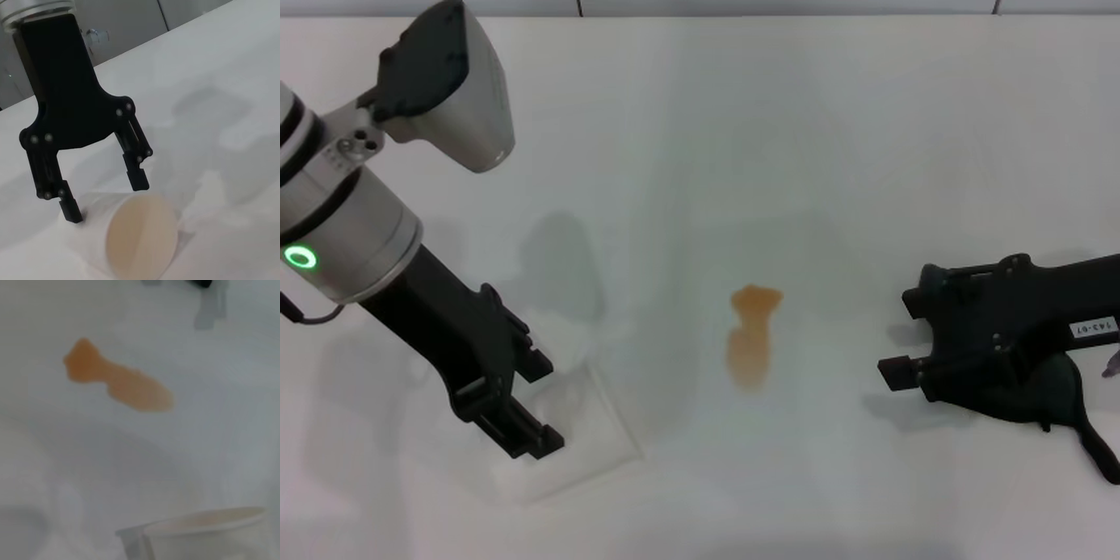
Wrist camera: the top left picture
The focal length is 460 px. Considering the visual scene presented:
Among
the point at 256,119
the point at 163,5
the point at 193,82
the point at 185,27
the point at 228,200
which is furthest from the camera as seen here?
the point at 163,5

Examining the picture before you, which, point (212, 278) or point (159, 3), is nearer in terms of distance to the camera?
point (212, 278)

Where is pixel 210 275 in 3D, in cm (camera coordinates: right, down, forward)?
(5.4, 10.4, 34.7)

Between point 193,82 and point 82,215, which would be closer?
point 82,215

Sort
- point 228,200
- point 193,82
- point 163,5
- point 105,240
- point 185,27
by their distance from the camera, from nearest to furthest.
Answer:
point 105,240 → point 228,200 → point 193,82 → point 185,27 → point 163,5

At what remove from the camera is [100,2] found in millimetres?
1625

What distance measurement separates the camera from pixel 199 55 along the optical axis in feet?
2.195

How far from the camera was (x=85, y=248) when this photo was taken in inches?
13.31

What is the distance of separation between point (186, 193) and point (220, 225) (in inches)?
2.26

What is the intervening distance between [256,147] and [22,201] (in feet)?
0.853

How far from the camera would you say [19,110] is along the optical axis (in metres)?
0.721

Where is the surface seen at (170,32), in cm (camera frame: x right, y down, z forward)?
(5.1, -18.3, 78.5)

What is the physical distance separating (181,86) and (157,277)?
1.031ft

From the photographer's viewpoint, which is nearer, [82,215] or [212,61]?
[82,215]

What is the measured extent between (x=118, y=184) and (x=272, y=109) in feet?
0.610

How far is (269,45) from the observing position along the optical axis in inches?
24.52

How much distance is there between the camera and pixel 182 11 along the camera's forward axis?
4.982ft

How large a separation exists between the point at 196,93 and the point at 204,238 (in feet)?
0.814

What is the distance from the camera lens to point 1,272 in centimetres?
43.6

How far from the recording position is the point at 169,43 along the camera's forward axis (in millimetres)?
746

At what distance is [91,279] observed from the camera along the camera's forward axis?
0.388 meters

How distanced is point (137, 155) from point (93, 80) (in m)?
0.071

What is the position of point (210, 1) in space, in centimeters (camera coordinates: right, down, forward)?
(20.0, -39.4, 130.3)
